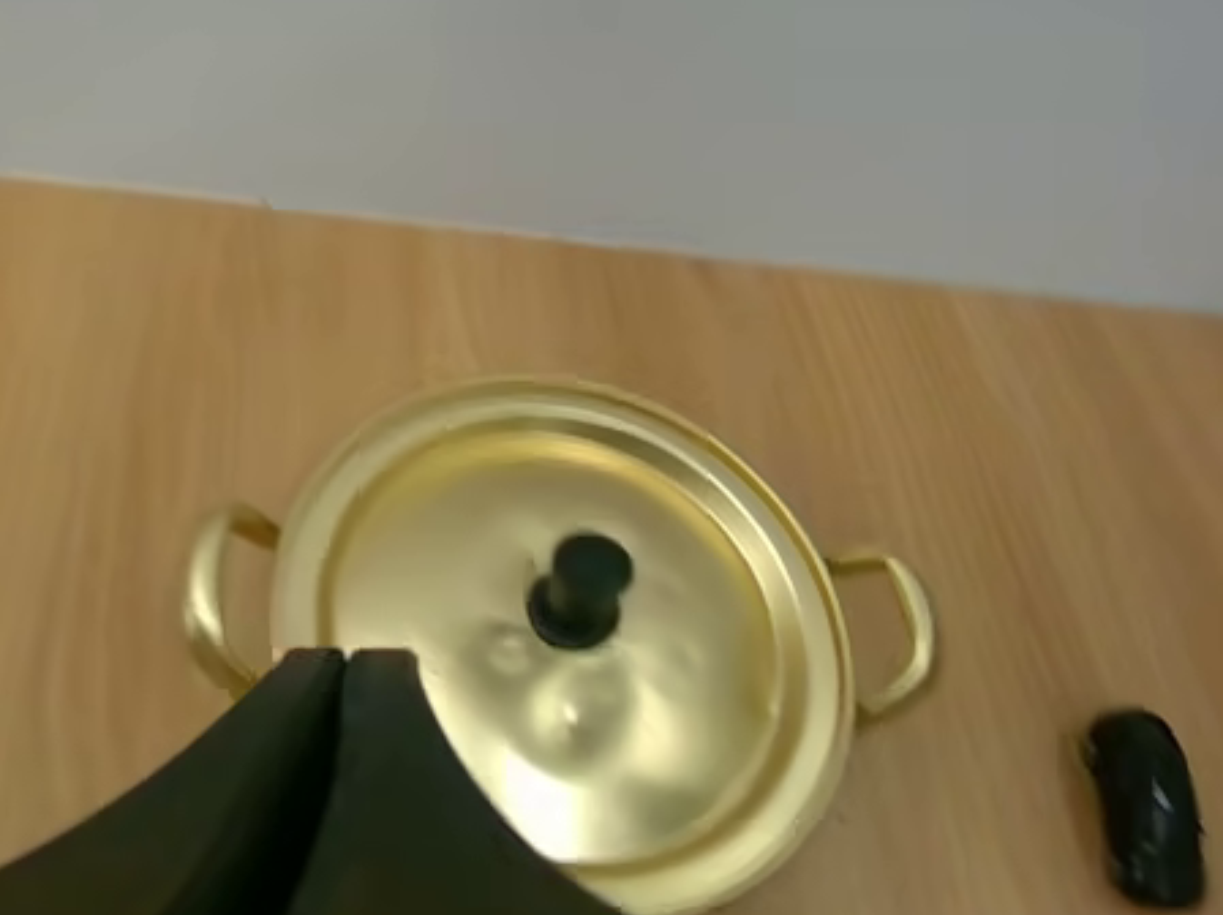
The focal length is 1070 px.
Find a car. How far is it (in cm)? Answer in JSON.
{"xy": [1148, 804], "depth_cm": 36.1}
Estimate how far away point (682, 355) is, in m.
0.47
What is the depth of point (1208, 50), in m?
0.43
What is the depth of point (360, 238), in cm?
47.8
